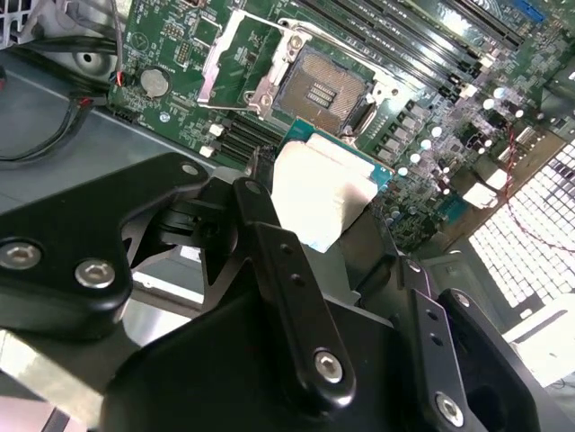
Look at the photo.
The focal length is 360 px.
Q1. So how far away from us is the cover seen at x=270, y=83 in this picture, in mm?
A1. I'd say 258 millimetres.

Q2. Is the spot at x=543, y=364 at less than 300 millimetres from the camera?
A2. No.

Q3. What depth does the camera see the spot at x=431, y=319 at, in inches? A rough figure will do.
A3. Somewhere near 4 inches.

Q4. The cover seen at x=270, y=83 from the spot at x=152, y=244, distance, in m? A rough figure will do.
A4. Around 0.19 metres.

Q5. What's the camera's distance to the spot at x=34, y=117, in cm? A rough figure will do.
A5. That's 23 centimetres.

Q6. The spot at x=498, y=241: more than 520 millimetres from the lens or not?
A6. No.

